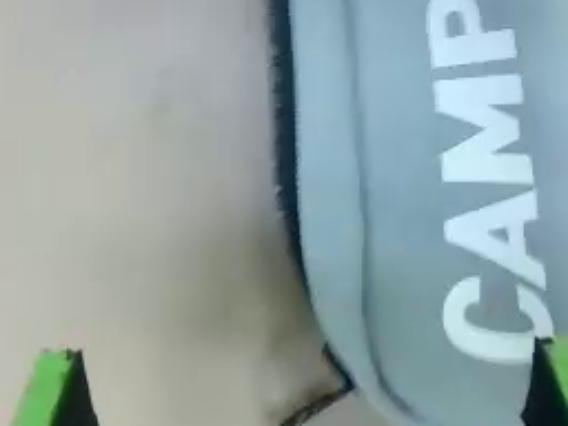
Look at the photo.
distance from camera to the surface at <5, 298> (centimetres): 28
camera range to the surface at <369, 216> (centimetres): 24
closest between the surface at <511, 238> and the surface at <3, 165>: surface at <511, 238>
distance camera to the surface at <511, 49> (centimetres): 19
